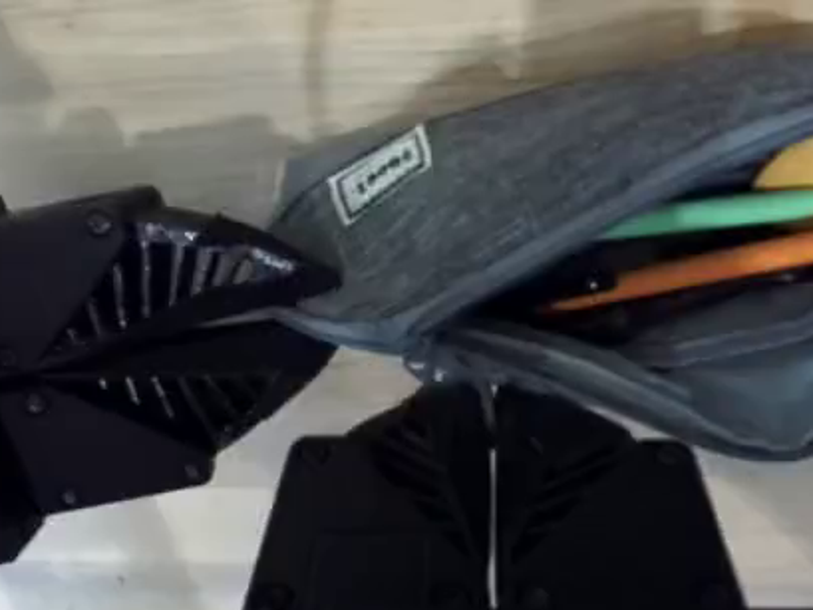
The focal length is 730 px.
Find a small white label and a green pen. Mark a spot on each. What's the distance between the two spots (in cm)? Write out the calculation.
Small white label: pixel (366, 181), depth ≈ 23.4 cm
Green pen: pixel (794, 205), depth ≈ 23.8 cm
Gap in the image plane ≈ 14.0 cm
Depth gap = 23.8 - 23.4 = 0.4 cm
Distance = √(gap in the image plane² + depth gap²) = √(14.0² + 0.4²) = 14.0 cm
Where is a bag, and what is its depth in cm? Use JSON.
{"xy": [442, 207], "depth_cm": 21.9}
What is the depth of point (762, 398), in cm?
23.7
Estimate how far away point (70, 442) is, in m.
0.207
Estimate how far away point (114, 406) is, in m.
0.207
